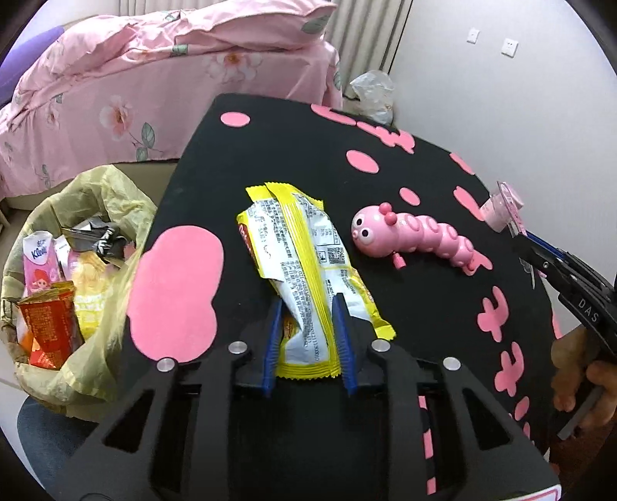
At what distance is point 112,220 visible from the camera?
17.1 centimetres

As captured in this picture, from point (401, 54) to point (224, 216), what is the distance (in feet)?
7.167

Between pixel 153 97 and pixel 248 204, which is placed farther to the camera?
pixel 153 97

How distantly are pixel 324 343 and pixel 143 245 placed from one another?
14.0cm

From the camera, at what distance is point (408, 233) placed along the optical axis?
0.555 feet

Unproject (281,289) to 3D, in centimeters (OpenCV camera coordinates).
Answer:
(-1.2, 2.1, 11.5)

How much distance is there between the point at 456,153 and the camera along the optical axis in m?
0.926

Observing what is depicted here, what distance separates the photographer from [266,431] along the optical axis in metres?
0.089

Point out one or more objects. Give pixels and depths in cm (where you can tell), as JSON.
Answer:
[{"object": "yellow trash bag", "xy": [104, 196]}, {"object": "pink bed", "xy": [154, 84], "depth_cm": 32.9}, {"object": "pink caterpillar toy", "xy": [412, 236], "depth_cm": 17.1}]

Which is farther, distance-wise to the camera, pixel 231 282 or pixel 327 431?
pixel 231 282

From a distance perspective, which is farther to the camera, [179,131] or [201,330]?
[179,131]

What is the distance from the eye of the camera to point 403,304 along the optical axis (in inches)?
6.17

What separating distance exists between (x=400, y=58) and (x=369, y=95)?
0.596 metres

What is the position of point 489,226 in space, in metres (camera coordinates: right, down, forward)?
(0.286, -0.031, 0.287)

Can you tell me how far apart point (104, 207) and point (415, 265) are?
30.1 cm

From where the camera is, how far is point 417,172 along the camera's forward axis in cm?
30.1

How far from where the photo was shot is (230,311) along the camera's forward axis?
12.4cm

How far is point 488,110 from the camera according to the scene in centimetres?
66.0
